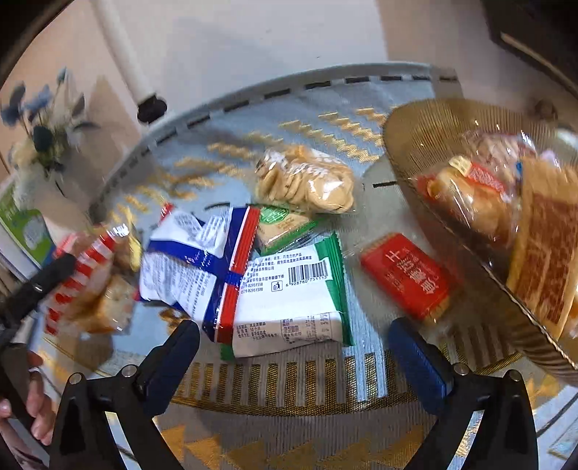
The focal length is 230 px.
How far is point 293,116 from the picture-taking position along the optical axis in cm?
20.1

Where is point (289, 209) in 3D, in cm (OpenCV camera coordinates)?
(0.0, -1.9, 16.6)

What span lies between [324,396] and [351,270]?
79 millimetres

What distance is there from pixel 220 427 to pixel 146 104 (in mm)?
287

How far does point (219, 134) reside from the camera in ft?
0.68

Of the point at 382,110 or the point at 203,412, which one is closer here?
the point at 203,412

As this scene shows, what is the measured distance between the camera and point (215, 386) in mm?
105

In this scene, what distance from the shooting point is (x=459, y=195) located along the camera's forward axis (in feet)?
0.34

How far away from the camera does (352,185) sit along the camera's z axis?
15.0 centimetres

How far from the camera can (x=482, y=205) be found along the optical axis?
0.09 metres

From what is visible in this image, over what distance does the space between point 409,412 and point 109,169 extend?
50.8cm

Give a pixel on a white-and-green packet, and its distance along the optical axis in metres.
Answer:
(293, 290), 0.117 metres

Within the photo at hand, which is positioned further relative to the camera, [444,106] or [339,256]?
[444,106]

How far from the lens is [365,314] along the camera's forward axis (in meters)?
0.12

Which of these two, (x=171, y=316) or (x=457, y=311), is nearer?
(x=457, y=311)

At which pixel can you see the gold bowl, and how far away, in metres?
[416, 144], 0.145 metres

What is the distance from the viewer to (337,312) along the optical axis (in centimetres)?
10.5

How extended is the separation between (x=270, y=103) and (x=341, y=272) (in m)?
0.17

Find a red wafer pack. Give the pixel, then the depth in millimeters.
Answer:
(407, 275), 110 millimeters

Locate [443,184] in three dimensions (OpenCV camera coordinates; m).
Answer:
(0.093, -0.033, 0.112)
